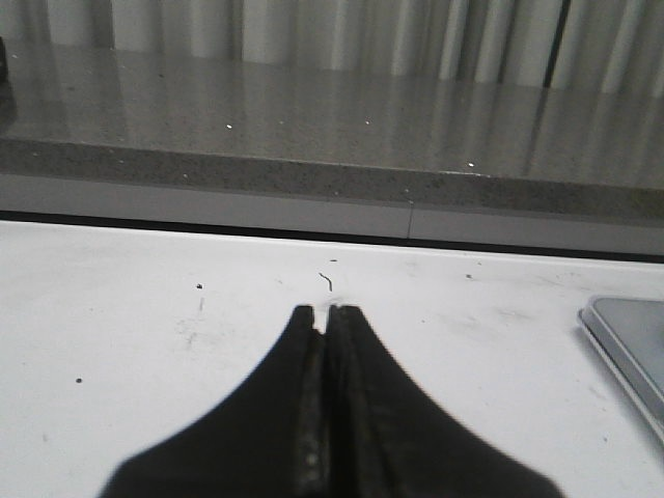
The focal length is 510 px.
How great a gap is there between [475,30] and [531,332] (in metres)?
0.733

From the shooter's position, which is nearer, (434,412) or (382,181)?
(434,412)

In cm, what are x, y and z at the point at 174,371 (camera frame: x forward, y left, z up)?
(38.1, 11.8, -10.9)

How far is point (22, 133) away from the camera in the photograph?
557mm

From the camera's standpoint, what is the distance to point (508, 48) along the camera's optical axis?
1.020 m

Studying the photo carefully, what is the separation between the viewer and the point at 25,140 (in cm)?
54.2

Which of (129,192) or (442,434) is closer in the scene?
(442,434)

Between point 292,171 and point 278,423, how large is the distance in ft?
1.642

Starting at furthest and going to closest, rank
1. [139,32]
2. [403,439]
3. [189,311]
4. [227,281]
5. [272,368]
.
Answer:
[139,32]
[227,281]
[189,311]
[272,368]
[403,439]

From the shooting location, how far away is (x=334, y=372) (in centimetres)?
10.5

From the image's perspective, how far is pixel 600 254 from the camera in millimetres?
616

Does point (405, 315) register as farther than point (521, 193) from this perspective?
No

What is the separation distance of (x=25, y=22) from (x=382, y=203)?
0.897 metres

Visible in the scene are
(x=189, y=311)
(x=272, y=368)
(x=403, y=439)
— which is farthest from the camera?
(x=189, y=311)

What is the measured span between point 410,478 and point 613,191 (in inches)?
23.43

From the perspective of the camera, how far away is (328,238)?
60.9 cm

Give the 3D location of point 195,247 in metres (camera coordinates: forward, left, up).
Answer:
(0.556, 0.150, -0.023)

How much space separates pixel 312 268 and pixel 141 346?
0.193m

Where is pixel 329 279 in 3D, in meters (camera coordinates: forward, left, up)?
(0.520, 0.003, -0.055)

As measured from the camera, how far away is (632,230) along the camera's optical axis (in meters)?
0.599

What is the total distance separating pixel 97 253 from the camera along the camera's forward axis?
52.7 cm

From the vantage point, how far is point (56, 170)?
559 millimetres

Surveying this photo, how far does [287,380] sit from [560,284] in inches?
20.94
